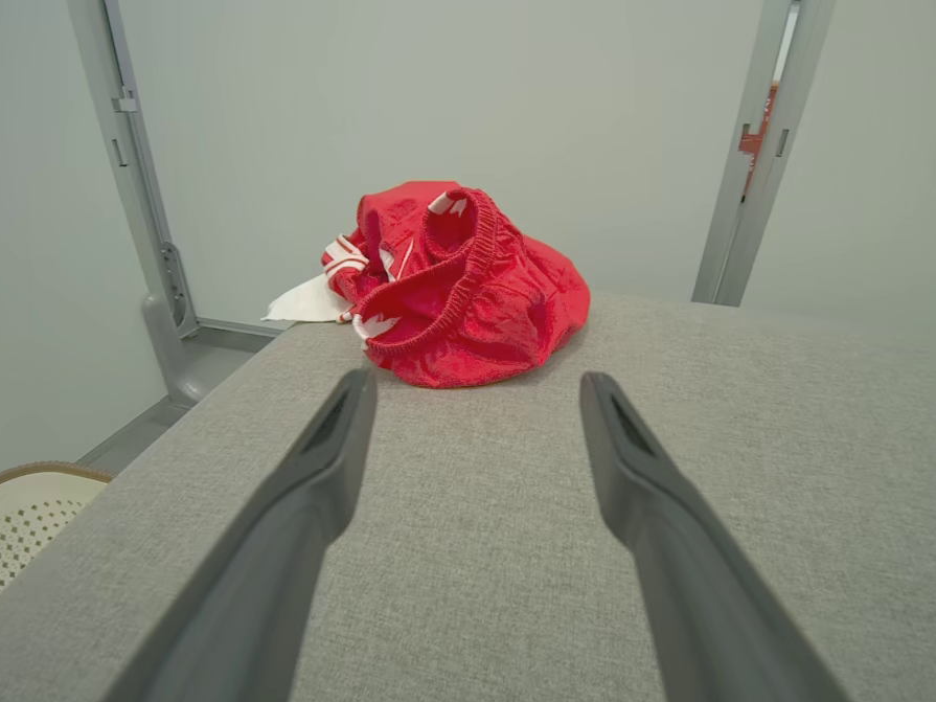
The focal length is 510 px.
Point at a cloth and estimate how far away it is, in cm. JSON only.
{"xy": [463, 299], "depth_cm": 33.9}
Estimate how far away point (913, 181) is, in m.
0.642
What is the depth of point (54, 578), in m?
0.237
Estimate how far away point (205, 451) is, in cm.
30.9
